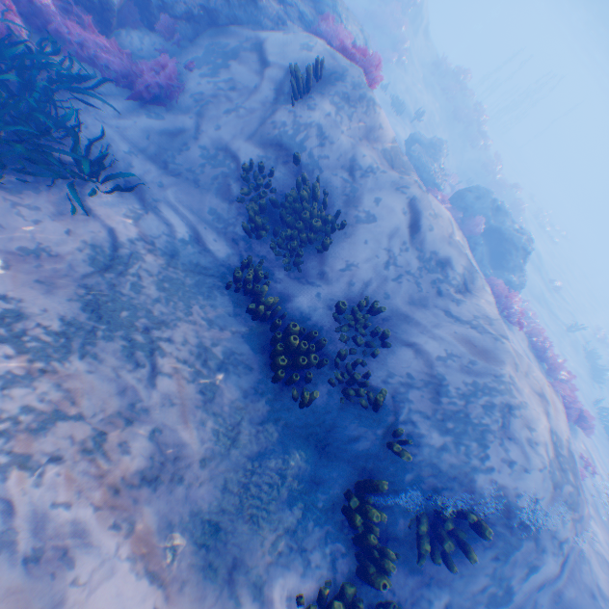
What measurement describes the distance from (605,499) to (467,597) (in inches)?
337

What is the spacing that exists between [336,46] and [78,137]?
26.7 ft

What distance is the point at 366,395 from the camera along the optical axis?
5.68 meters

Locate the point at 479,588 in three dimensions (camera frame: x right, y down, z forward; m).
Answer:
(2.89, 4.69, 5.08)

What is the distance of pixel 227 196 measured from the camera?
7377mm

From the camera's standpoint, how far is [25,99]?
584cm

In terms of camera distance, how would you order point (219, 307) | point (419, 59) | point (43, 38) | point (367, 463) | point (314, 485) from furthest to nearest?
point (419, 59) → point (43, 38) → point (219, 307) → point (367, 463) → point (314, 485)

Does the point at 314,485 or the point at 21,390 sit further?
the point at 314,485

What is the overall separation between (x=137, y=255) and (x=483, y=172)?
92.6 ft

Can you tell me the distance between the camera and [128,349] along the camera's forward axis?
15.2 feet

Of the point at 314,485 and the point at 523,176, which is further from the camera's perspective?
the point at 523,176

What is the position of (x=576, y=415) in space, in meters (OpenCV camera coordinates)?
(9.37, 3.83, 10.58)

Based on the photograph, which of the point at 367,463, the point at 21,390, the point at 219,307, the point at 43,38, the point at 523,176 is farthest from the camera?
the point at 523,176

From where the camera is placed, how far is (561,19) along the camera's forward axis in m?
47.6

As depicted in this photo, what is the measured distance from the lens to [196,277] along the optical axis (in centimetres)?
622

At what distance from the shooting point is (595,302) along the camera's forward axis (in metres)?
33.2

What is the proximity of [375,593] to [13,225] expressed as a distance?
798 centimetres

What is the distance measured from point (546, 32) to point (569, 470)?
330ft

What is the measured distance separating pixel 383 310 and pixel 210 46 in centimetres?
842

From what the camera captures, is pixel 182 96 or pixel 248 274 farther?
pixel 182 96

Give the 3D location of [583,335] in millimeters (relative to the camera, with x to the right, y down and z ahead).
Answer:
(21614, 2429, 23822)

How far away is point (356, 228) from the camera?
23.7 feet

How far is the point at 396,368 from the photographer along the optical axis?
20.0 ft
